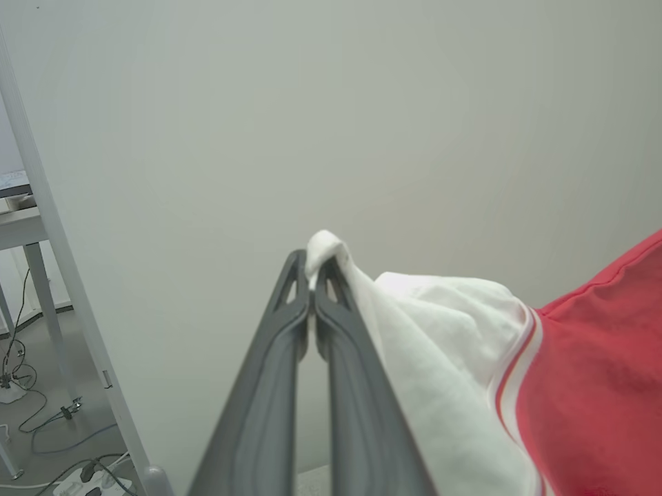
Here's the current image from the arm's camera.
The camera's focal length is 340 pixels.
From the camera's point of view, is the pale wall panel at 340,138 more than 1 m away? Nope.
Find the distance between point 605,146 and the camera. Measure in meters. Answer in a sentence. In camera coordinates, point 605,146 has a depth of 0.612 m.
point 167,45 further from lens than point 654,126 Nope.
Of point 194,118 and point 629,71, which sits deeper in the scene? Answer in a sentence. Depth comparison of point 194,118 and point 629,71: the farther is point 629,71.
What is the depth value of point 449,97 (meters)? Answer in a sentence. The range from the camera to point 449,97 is 0.541 m.
